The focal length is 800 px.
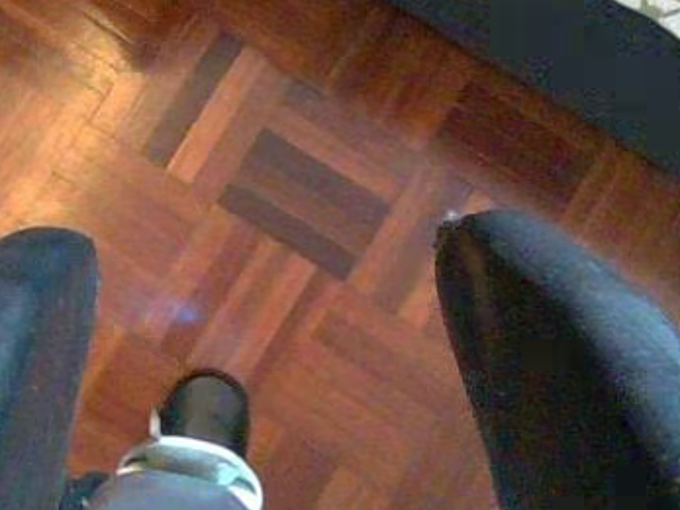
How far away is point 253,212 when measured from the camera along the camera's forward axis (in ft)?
2.181

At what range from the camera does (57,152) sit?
0.639 metres

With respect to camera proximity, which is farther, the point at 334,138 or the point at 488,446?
the point at 334,138

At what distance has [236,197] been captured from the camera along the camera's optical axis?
2.172ft

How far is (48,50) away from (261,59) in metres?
0.183

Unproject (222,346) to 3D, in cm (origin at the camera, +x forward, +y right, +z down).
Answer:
(66.6, -10.2, 7.7)

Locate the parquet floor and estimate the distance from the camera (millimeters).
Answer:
(259,77), 661 millimeters

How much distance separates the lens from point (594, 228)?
705mm

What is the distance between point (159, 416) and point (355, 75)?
33.2 cm

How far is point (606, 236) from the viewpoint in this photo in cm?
70.7

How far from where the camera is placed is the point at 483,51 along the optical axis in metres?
0.655

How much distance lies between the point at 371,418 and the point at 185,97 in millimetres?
317

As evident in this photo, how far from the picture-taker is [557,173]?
69.9cm

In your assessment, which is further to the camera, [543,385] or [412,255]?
[412,255]

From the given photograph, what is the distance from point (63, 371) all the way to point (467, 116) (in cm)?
63.6

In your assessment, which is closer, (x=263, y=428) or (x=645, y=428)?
(x=645, y=428)

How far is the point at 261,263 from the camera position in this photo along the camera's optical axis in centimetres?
66.8

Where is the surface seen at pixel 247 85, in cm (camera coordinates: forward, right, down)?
(66.0, -8.0, -14.5)
